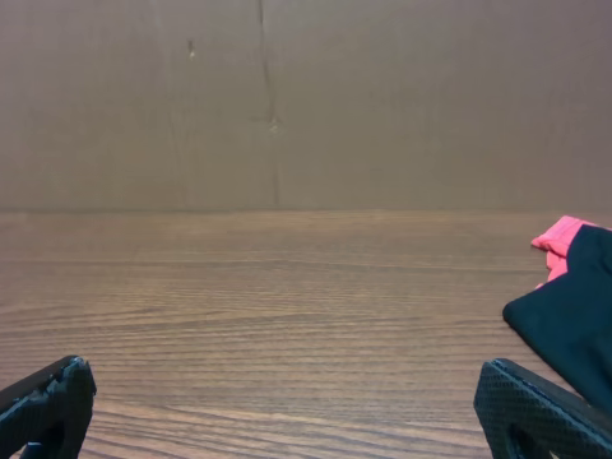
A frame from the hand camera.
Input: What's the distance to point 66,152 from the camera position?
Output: Roughly 63.4cm.
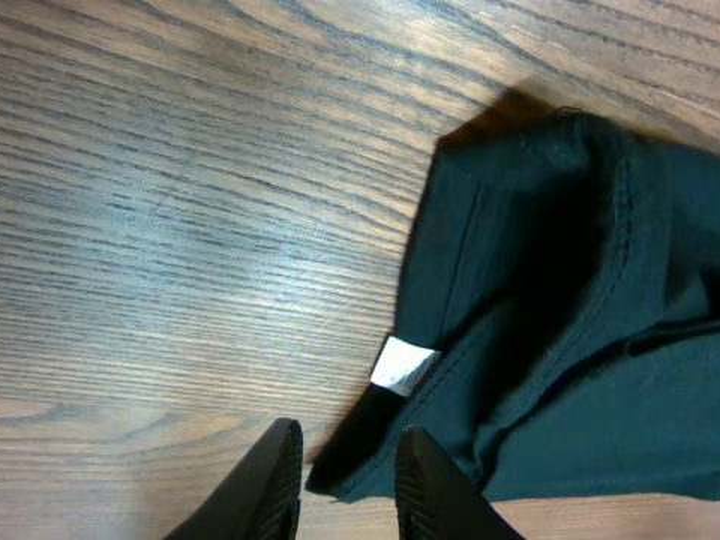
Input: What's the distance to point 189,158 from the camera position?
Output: Roughly 12.4cm.
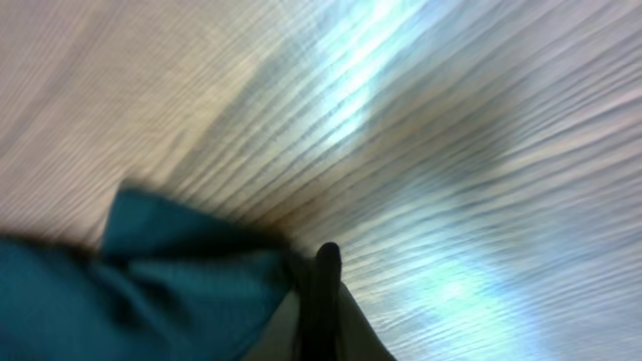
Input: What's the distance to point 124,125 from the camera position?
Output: Roughly 24.1cm.
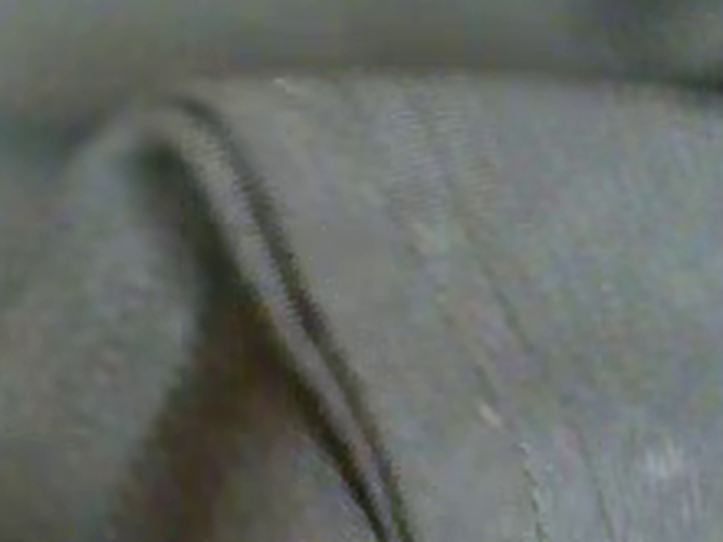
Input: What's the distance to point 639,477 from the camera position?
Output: Roughly 17.5cm.
